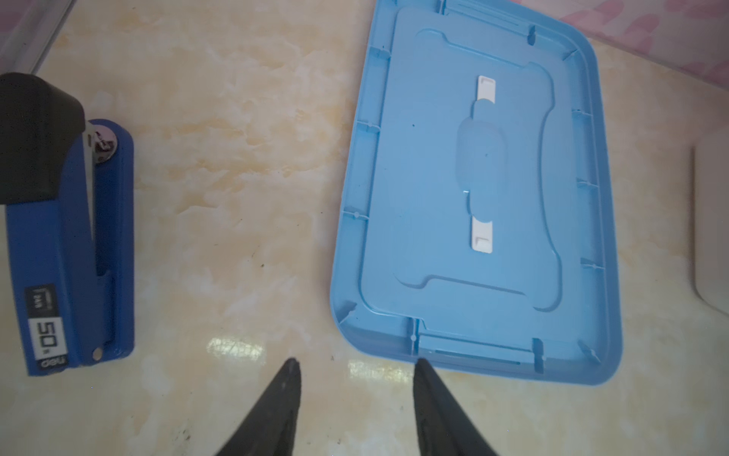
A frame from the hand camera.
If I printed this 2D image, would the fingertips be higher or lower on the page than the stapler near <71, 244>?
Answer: In the 2D image, the fingertips appear lower than the stapler near <71, 244>.
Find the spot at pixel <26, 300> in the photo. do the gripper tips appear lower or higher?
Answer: The gripper tips are lower in the photo.
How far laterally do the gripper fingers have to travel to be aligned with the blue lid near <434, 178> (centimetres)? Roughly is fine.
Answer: It's 7 centimetres right.
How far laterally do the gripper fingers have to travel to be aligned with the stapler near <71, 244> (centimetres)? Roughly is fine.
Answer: It's 15 centimetres left.
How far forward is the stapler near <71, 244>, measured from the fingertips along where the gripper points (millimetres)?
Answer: 57 millimetres in the pointing direction.
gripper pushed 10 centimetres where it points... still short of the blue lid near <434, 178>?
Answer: Yep
